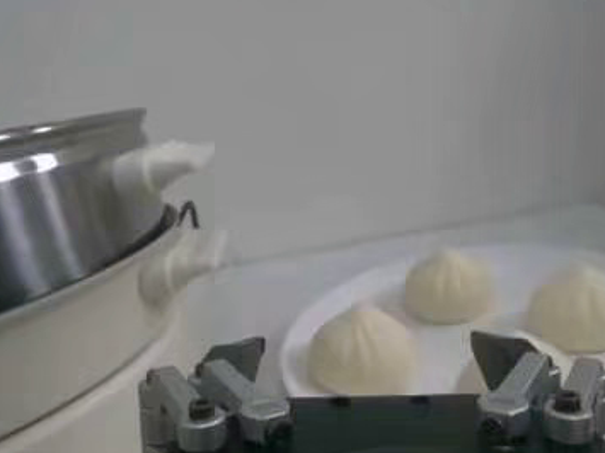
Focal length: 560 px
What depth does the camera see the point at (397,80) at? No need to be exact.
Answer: 676 mm.
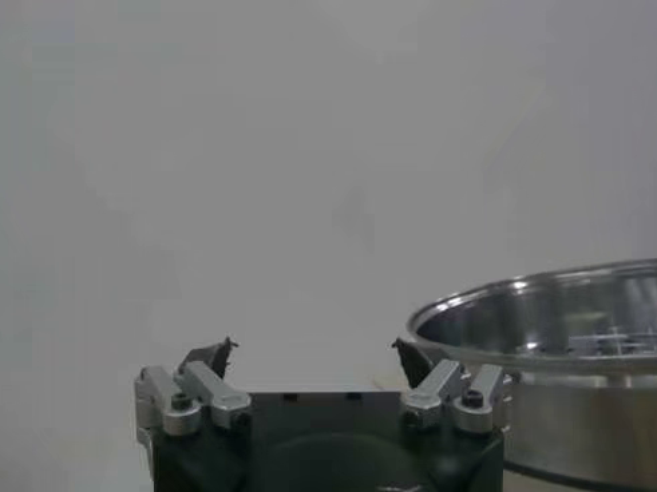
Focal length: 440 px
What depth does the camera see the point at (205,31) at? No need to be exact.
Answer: 593 mm.
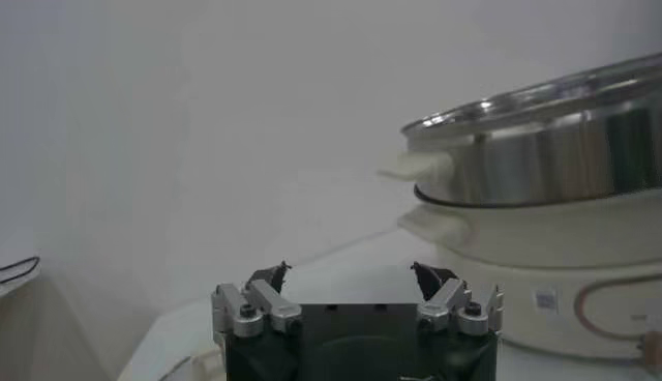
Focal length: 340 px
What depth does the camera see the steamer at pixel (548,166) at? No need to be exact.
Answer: 226 mm.
